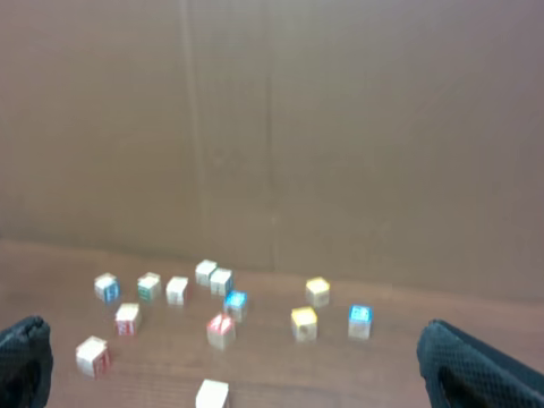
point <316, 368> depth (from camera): 483 mm
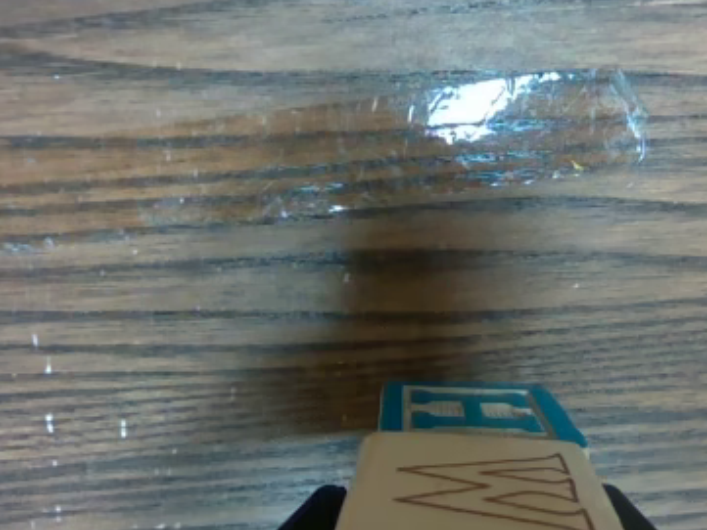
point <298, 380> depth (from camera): 117 mm
